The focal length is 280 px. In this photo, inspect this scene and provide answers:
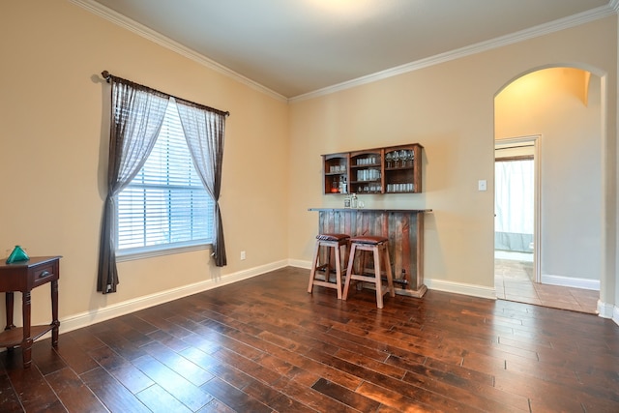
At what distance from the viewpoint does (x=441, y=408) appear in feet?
4.63

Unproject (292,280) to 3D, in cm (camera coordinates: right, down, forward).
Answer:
(-23, 100, 375)

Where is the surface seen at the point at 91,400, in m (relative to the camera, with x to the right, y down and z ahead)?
(-1.16, 1.04, 1.49)

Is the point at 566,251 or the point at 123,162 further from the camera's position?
the point at 566,251

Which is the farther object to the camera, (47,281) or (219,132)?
(219,132)

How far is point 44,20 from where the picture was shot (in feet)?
7.16

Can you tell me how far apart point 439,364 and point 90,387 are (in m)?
2.10

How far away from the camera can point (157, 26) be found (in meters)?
2.75

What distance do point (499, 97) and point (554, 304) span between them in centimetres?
281

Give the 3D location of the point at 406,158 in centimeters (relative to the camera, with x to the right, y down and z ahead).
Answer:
(119, -59, 342)

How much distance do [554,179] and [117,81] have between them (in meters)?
5.09

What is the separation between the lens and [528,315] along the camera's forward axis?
2582mm

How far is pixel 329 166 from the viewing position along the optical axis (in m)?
4.13

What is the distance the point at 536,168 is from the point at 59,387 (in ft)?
17.0

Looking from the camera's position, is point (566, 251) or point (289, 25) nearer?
point (289, 25)

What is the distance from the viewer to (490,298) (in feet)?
9.94

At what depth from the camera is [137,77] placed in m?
2.73

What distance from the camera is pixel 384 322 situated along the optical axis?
8.03ft

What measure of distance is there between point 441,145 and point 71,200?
12.3 ft

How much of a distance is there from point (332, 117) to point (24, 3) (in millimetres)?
3254

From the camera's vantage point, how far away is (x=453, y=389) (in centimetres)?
156

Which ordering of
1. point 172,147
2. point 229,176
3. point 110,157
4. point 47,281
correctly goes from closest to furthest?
point 47,281
point 110,157
point 172,147
point 229,176

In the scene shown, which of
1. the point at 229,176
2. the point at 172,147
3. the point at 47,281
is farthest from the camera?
the point at 229,176
